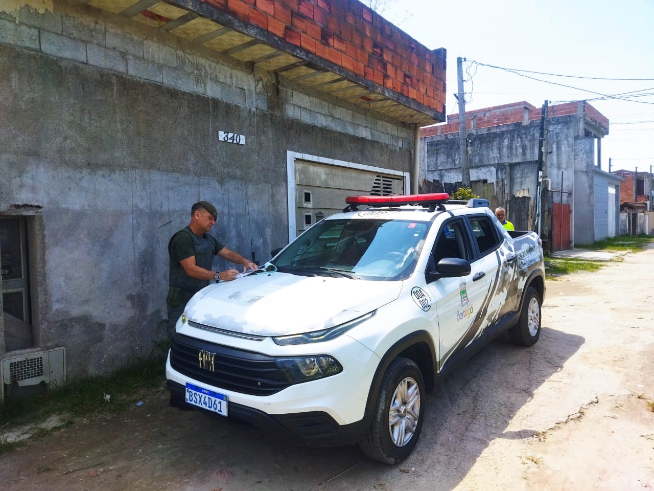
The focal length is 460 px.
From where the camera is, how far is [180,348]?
311 cm

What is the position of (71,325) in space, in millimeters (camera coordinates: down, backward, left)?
(744, -4238, 2381)

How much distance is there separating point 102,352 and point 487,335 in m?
3.74

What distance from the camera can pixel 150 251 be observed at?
16.0 ft

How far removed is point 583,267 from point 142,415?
43.8 ft

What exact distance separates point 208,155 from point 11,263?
2.31m

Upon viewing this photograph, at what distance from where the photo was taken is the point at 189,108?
206 inches

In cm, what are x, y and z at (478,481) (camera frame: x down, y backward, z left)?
(149, -287, -96)

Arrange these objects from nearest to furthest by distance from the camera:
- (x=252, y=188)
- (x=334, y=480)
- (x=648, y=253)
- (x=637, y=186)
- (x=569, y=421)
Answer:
(x=334, y=480), (x=569, y=421), (x=252, y=188), (x=648, y=253), (x=637, y=186)

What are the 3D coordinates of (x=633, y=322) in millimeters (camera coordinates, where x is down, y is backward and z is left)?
(1130, -6688, -4507)

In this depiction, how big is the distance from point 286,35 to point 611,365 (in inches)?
207

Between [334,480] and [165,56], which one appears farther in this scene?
[165,56]

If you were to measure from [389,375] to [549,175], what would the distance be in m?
23.1

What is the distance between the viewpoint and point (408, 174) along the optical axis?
9.46 metres

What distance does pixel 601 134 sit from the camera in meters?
25.9

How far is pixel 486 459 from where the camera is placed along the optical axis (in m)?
3.13

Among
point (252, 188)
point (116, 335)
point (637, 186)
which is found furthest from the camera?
point (637, 186)

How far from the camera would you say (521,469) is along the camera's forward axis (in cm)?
299

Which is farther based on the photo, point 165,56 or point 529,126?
point 529,126

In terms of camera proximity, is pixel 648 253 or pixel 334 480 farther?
pixel 648 253

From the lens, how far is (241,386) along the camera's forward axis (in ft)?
8.98

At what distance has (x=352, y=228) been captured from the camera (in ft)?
13.5

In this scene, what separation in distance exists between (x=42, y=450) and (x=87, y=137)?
8.99ft
